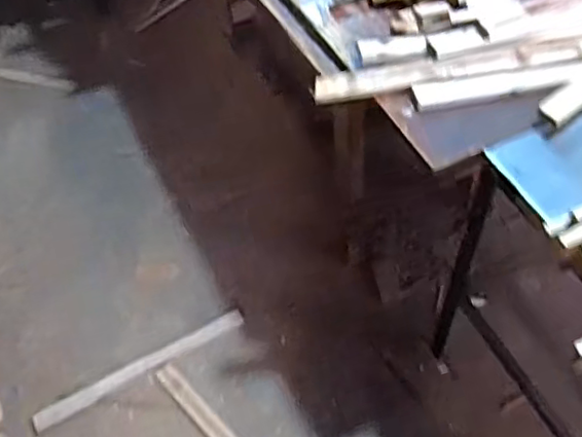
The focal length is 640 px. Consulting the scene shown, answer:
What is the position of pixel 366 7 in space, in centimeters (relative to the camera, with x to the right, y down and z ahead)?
(14.0, -38.6, 117.3)

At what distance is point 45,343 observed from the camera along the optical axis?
1575 millimetres

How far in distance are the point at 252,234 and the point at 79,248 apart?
1.484 ft

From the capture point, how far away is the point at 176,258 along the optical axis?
5.450 feet

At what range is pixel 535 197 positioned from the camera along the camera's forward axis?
0.89m

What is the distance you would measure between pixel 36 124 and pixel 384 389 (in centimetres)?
136.9

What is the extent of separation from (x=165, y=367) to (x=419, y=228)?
2.279 ft

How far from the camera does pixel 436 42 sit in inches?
41.11

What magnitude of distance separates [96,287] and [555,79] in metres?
1.19

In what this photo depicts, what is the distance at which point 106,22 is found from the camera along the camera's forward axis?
228.4 cm

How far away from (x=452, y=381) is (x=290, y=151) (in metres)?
0.78

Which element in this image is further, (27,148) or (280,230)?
(27,148)

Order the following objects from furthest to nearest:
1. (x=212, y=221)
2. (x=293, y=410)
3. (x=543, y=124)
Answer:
(x=212, y=221)
(x=293, y=410)
(x=543, y=124)

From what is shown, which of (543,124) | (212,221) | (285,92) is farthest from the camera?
(285,92)

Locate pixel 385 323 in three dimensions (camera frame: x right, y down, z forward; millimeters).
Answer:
(230, 255, 1544)

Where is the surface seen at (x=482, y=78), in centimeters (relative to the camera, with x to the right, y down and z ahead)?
(31.3, -22.7, 102.2)

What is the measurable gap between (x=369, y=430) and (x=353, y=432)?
3.8cm

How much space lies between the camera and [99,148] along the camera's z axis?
1989 mm

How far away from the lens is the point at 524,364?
1490mm

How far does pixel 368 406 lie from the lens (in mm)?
1447

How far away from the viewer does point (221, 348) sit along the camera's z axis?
1.49 m

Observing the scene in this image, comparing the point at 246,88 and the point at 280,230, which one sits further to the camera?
the point at 246,88

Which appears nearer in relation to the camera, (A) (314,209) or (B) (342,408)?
(B) (342,408)
